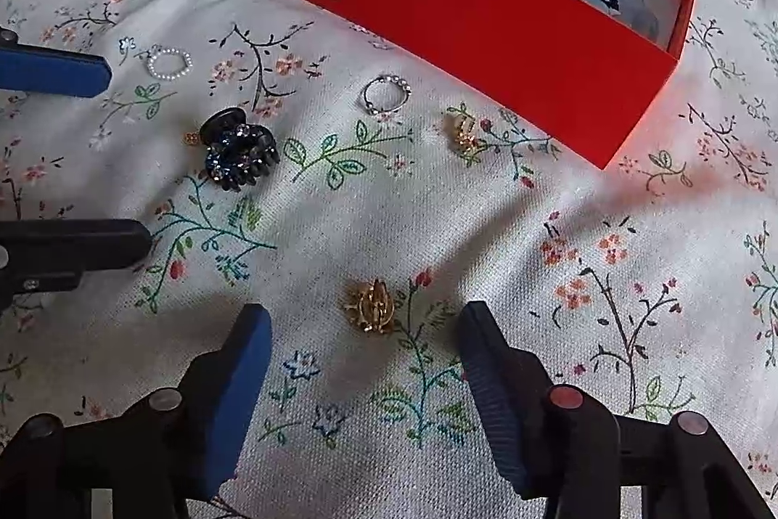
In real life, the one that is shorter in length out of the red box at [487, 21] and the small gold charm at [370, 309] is the small gold charm.
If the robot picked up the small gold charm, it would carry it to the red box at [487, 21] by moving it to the right in the frame.
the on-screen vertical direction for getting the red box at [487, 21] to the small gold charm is down
